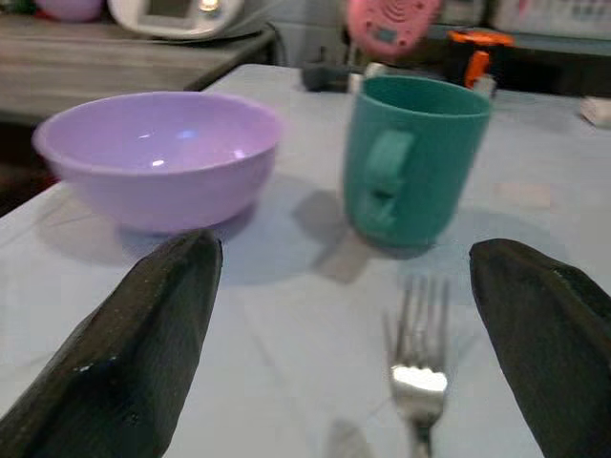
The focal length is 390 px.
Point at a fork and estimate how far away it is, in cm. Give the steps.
Location: (418, 381)
Edge pixels: (391, 366), (443, 367)
Span in the image = √((443 − 391)² + (367 − 366)²) = 52 px
Physical span ≈ 2.3 cm
Distance = focal length × physical span ÷ span in the image = 390 × 2.3 ÷ 52 = 17.2 cm
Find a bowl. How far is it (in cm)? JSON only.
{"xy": [168, 162], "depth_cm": 29.7}
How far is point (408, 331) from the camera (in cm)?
19.5
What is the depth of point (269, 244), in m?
0.248
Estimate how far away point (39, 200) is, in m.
0.275
